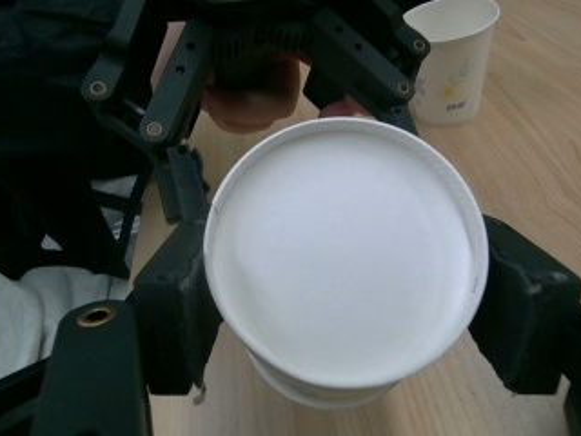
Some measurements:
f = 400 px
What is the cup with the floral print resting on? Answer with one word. Table
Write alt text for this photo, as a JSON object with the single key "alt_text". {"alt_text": "A white paper cup between dark gripper jaws, with another cup on a wooden table behind it"}
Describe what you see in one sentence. A white paper cup sits between the dark jaws of a gripper above a light wooden table, with a second gripper, part of a person's hand and a flower-printed cup in the background.
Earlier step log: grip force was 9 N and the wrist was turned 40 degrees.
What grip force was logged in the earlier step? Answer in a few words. 9 N
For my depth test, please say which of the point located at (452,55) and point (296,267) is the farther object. point located at (452,55)
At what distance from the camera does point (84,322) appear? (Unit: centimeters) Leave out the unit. 6.8
